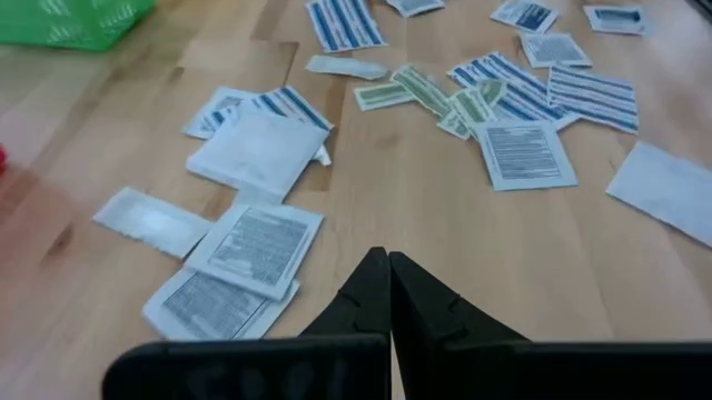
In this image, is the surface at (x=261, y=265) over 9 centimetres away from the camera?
yes

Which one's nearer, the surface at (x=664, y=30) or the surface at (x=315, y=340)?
the surface at (x=315, y=340)

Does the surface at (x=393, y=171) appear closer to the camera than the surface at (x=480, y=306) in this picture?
no

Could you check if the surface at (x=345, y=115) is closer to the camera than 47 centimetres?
yes

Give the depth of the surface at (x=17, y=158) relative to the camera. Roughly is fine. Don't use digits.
twenty-one centimetres

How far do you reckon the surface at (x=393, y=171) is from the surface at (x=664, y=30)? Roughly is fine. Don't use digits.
thirty centimetres

